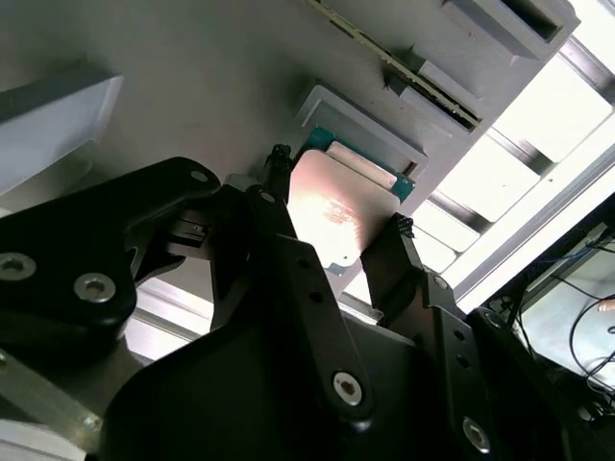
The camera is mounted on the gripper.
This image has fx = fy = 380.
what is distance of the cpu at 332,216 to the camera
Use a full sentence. From the lens, the cpu at 332,216 is about 14.5 cm away.
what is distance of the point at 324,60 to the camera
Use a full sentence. From the lens, the point at 324,60 is about 15.0 cm away.
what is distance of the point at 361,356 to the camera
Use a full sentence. From the lens, the point at 361,356 is about 7.8 cm away.
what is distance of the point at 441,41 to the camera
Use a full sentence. From the lens, the point at 441,41 is about 14.6 cm away.
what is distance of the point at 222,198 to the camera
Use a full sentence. From the lens, the point at 222,198 is about 11.0 cm away.
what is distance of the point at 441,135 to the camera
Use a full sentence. From the lens, the point at 441,135 is about 16.5 cm away.
